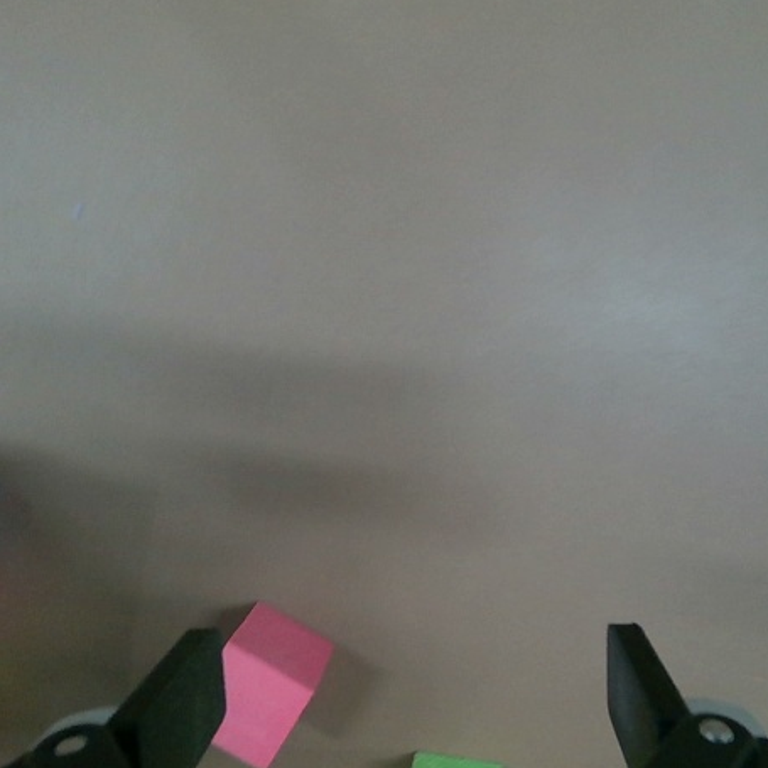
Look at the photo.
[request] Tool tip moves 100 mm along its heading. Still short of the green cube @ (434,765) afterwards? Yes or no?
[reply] yes
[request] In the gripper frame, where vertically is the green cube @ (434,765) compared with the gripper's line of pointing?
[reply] 219 mm down
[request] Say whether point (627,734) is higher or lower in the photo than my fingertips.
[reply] lower
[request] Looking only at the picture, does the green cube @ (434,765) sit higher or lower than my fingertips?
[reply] lower
